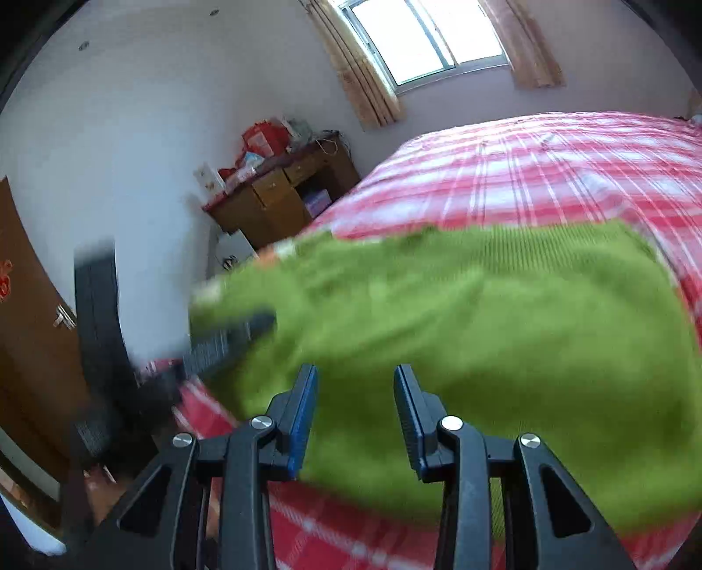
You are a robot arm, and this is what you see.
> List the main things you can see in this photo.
Gripper fingers, garment, bed, desk, window, curtains, door
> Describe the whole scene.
A gripper reaches toward a green knit garment spread on a bed with a red and white plaid cover. Another dark gripper-like device, blurred, is at the left near the garment. Behind the bed are a cluttered wooden desk, a bright window with curtains, and a brown door to the left.
> What's the range from the camera to the spot at (510, 100)? Tell me briefly.
About 1.253 meters.
> Distance between the spot at (279, 219) and the sweater at (505, 316) please
Tell me briefly.
Roughly 1.610 meters in a straight line.
> Hey, which is nearer the camera, the spot at (296, 506) or the spot at (123, 261)? Answer in a sentence.
The spot at (296, 506) is the nearer one.
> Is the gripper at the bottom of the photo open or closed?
The gripper is open, with a gap between its two fingers.
> quick check: the spot at (554, 369) or the sweater at (505, 316) closer to cam? Tell me briefly.
the spot at (554, 369)
